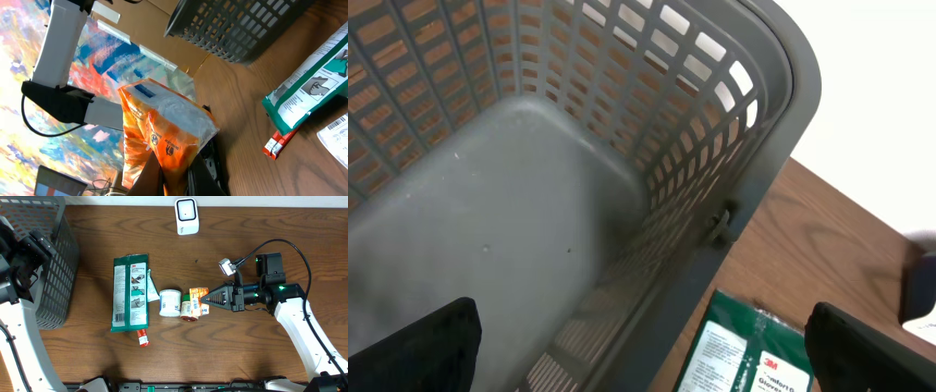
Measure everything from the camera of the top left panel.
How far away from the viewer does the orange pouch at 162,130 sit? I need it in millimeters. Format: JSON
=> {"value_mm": 74}
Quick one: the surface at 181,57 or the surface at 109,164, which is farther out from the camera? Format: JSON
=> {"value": "surface at 109,164"}
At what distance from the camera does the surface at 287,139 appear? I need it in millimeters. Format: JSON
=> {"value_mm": 329}
